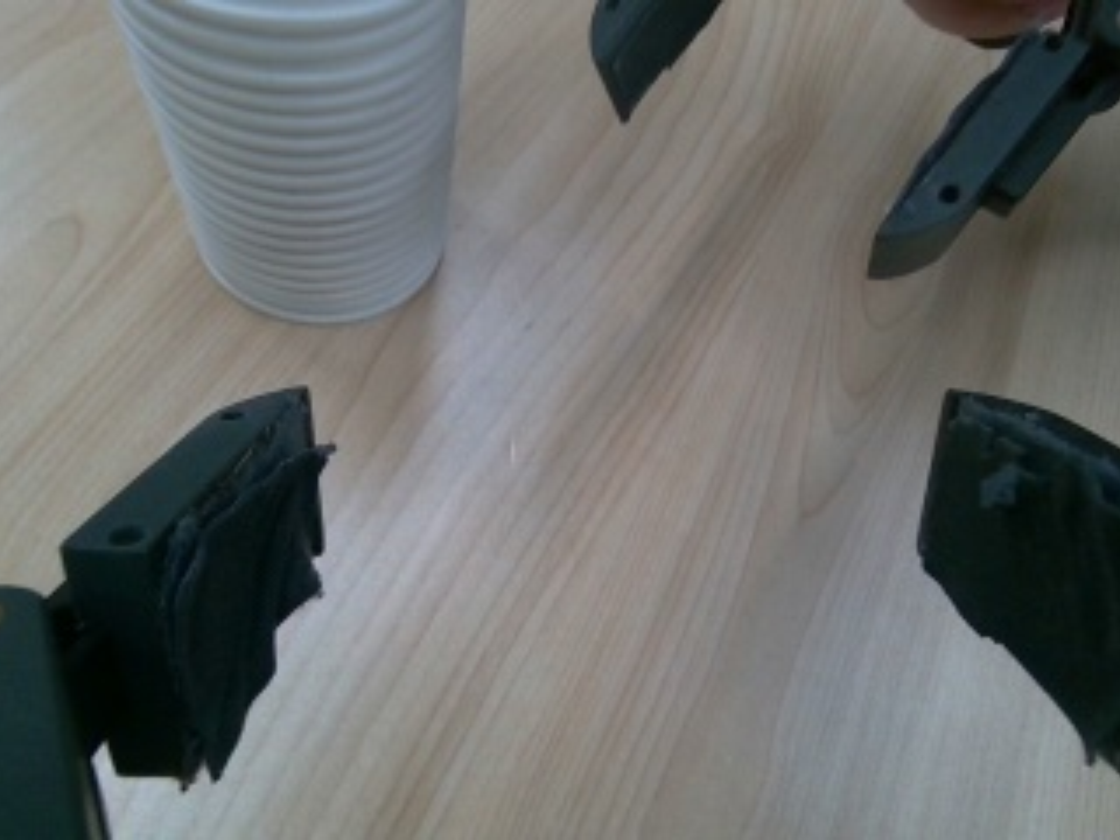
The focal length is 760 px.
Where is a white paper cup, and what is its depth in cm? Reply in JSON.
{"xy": [302, 89], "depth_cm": 14.5}
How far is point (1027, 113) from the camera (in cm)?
11.5
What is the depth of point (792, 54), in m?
0.303
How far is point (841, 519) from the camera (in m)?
0.212
